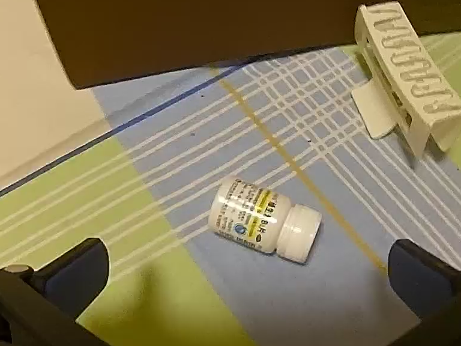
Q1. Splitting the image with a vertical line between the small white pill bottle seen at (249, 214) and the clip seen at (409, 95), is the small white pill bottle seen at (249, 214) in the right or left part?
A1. left

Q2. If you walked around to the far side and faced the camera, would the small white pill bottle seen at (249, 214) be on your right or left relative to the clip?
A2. right

